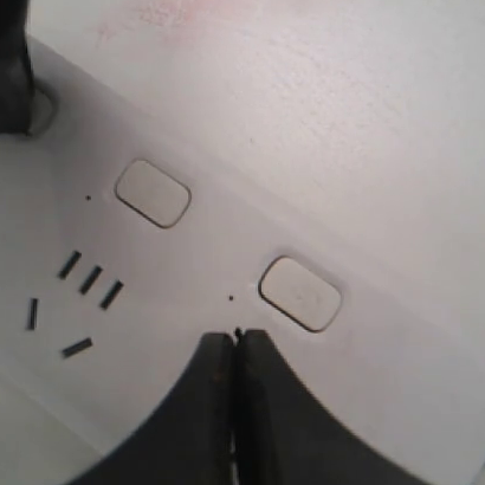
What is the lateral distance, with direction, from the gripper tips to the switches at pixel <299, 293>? 0.016 meters right
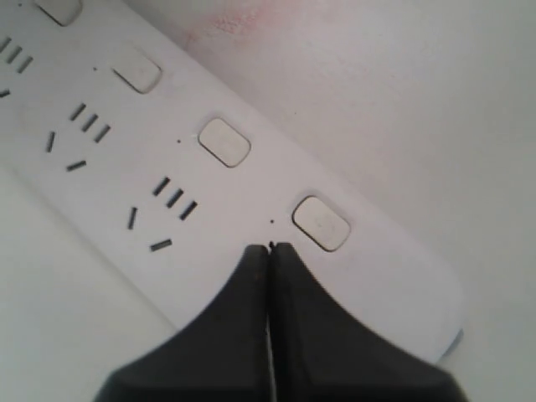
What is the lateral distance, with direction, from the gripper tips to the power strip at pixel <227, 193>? 0.015 meters left
